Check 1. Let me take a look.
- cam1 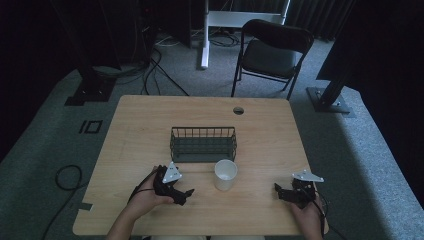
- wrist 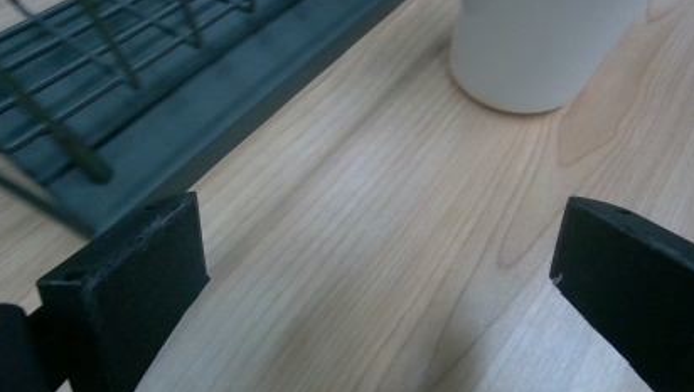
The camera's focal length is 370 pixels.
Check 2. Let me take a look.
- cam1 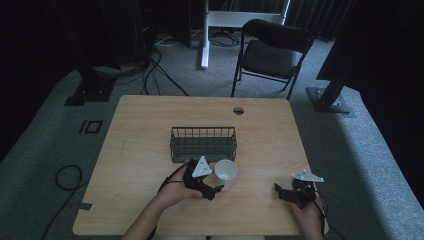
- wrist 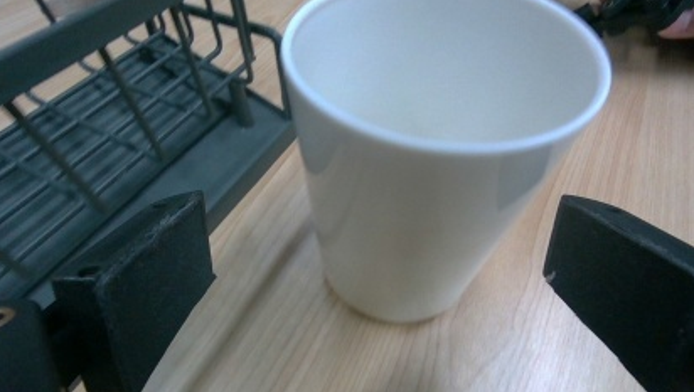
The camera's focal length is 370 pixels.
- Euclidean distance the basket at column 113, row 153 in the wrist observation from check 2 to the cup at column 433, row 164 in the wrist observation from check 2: 151 mm
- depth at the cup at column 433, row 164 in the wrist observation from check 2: 68 mm
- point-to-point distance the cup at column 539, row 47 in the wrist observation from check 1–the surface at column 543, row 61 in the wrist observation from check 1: 7 mm
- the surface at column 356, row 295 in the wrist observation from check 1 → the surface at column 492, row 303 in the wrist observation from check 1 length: 48 mm
